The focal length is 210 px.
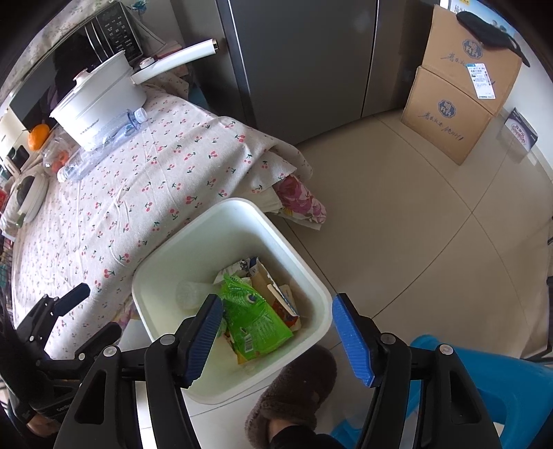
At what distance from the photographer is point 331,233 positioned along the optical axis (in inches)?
20.98

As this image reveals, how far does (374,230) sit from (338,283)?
179 millimetres

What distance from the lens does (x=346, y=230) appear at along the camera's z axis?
533 millimetres

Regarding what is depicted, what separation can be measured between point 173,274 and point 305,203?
27.5 centimetres

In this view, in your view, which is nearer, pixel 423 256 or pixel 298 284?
pixel 298 284

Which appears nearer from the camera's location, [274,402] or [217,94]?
[274,402]

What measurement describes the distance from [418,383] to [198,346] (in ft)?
1.44

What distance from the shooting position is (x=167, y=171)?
0.26 meters

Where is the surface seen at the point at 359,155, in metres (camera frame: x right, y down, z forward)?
(0.271, -0.287, 0.623)

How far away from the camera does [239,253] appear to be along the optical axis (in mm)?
414

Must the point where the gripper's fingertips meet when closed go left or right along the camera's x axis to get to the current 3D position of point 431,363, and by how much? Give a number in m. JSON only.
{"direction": "right", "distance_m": 0.060}

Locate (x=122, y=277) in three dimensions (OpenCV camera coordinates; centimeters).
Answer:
(-21.3, 4.8, 23.3)

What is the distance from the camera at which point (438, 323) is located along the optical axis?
41.6 centimetres

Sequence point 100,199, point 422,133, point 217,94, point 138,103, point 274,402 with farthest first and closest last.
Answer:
point 422,133
point 217,94
point 138,103
point 274,402
point 100,199

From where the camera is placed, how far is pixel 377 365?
6.1 centimetres

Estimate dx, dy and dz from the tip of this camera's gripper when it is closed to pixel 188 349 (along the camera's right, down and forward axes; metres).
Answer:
(-0.035, 0.004, -0.061)

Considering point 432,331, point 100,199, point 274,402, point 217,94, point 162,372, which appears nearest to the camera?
point 162,372

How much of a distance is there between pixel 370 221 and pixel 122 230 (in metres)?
0.55

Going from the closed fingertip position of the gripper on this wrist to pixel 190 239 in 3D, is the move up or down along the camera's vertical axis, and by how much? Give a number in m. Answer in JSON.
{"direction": "up", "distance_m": 0.041}

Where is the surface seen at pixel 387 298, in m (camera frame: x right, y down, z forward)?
(0.270, 0.137, 0.461)

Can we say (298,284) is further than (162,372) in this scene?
Yes

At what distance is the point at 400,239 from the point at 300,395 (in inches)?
18.04

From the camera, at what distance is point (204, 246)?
1.066 feet

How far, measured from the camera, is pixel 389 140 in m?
0.65

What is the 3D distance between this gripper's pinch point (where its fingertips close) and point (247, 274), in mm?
274

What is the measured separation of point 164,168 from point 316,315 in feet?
0.96

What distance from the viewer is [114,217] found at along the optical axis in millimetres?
246
